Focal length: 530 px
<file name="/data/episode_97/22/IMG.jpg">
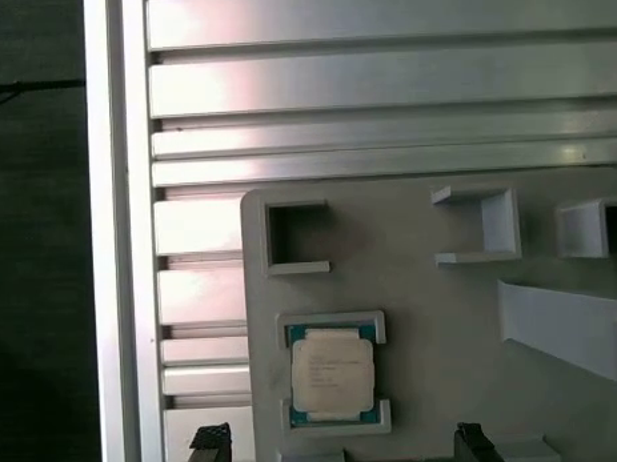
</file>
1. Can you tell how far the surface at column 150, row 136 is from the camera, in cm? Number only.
31
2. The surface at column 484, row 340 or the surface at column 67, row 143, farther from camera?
surface at column 67, row 143
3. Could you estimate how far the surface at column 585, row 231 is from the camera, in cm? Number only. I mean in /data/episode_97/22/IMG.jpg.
27
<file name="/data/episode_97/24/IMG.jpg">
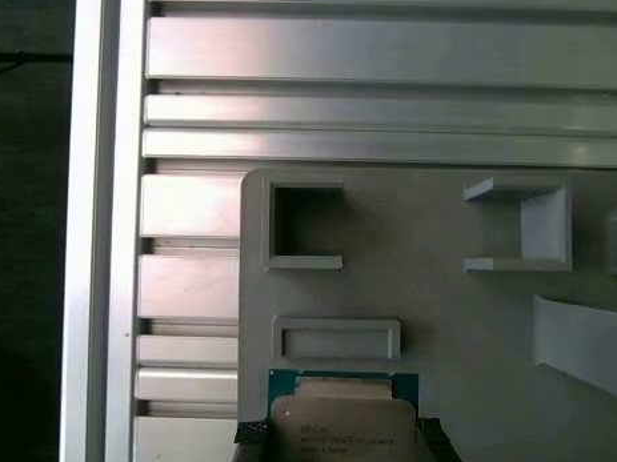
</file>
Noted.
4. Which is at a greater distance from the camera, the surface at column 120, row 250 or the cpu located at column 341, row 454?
surface at column 120, row 250
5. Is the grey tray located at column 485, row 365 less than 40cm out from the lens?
Yes.
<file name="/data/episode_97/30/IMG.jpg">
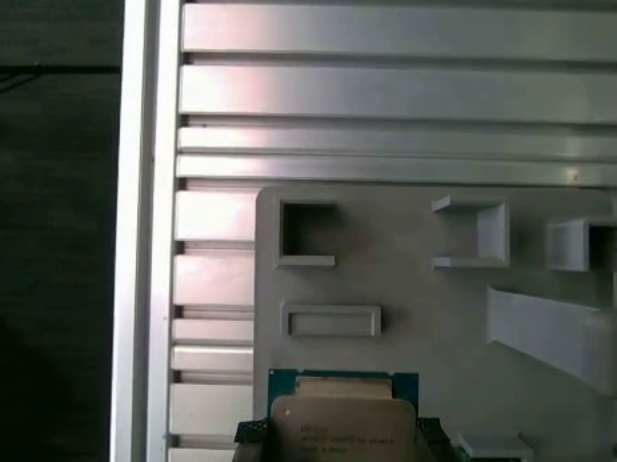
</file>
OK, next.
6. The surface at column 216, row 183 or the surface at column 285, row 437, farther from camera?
surface at column 216, row 183
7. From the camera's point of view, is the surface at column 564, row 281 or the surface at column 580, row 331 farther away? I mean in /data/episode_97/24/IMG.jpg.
surface at column 564, row 281
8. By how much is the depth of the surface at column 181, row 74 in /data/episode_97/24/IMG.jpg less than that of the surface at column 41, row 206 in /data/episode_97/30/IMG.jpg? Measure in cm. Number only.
90
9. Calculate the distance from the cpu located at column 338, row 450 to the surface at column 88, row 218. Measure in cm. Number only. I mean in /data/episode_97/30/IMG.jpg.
113
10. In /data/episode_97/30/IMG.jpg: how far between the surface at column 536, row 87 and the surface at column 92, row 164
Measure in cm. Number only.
105
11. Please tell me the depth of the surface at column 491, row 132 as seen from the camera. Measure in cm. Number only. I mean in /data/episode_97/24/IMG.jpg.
26
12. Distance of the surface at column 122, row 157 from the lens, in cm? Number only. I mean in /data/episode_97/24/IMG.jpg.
26
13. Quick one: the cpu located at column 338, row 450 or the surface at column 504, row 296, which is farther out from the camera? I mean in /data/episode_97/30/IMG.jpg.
surface at column 504, row 296
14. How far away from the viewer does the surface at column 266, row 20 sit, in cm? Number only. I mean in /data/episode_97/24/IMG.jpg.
27
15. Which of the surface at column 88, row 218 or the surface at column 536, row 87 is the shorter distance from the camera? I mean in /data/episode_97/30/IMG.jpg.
surface at column 536, row 87
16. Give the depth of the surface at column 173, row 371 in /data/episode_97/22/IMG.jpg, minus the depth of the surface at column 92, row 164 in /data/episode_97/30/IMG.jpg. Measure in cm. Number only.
-87
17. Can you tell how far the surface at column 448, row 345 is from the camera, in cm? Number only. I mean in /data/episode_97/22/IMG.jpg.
29
